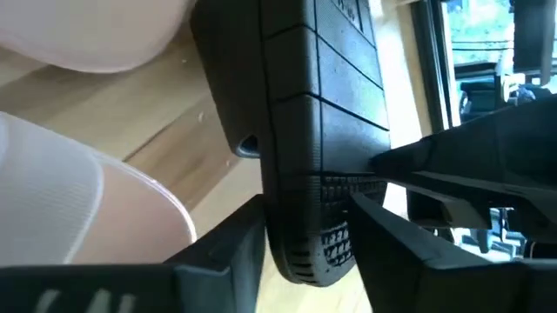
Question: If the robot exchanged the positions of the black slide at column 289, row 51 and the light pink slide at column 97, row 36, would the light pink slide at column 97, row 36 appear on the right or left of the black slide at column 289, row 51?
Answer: Right.

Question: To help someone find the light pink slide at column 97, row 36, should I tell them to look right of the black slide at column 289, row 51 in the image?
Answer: No.

